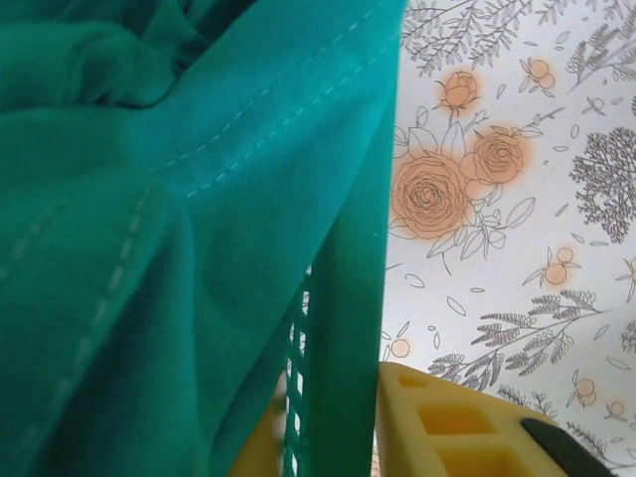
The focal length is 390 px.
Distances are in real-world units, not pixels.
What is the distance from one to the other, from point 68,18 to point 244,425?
0.203 metres

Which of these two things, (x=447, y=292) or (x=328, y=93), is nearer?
(x=328, y=93)

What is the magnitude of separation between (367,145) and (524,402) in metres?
0.173

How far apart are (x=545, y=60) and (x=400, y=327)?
159 millimetres

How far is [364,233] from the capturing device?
8.9 centimetres

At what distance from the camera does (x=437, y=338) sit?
0.193 meters

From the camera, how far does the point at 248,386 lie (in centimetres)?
7.9

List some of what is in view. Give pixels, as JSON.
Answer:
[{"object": "plain teal cloth t-shirt", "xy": [149, 199]}]

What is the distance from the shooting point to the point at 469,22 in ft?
0.654

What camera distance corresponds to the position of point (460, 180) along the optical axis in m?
0.196

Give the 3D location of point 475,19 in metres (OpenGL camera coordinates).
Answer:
(0.080, 0.114, -0.200)

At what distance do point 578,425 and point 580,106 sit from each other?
166 millimetres

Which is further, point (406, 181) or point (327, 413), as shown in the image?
point (406, 181)

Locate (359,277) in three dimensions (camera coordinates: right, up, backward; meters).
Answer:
(0.009, -0.009, -0.088)

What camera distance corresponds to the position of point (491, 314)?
0.639ft

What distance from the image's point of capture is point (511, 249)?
19.7 centimetres

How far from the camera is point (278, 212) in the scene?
9.1 cm

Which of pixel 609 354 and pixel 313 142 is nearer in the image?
pixel 313 142
